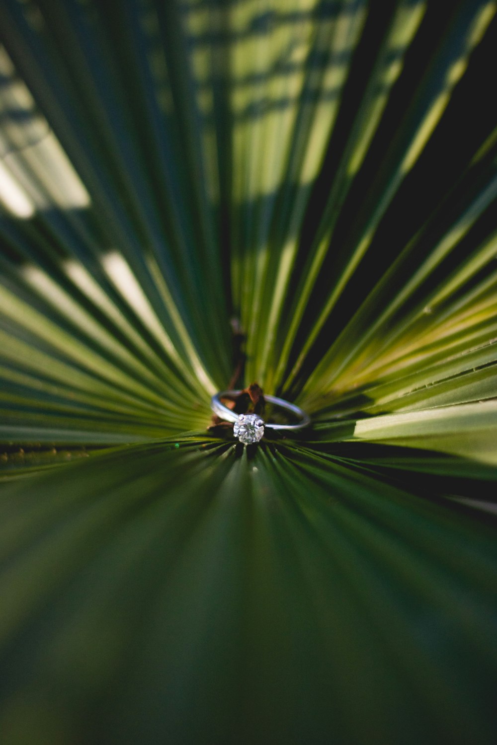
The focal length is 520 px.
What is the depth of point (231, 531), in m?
0.078
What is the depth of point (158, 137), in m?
0.118
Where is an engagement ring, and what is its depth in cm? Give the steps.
Location: (254, 421)
Edge pixels: (214, 412), (309, 423)
Apparent size = sqrt((309 - 214)^2 + (423 - 412)^2) = 96 px
Real size ≈ 2.0 cm
Depth = focal length * real size / apparent size = 520 * 2.0 / 96 = 10.8 cm
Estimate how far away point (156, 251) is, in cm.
12.4
